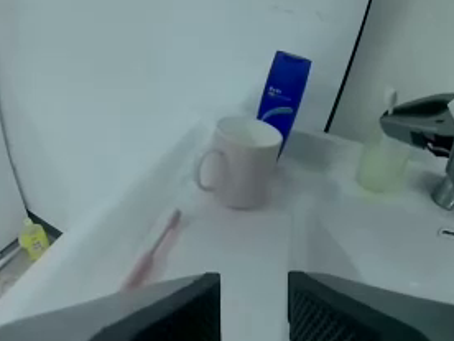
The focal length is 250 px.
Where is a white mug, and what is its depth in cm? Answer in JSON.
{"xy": [239, 163], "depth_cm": 26.7}
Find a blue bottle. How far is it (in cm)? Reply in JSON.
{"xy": [283, 94], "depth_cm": 33.6}
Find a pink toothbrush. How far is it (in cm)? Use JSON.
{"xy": [150, 246], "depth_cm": 22.1}
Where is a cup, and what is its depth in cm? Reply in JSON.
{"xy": [380, 163], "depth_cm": 35.6}
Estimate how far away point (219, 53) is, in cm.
43.6
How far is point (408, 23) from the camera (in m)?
0.45
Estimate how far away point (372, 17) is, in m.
0.47
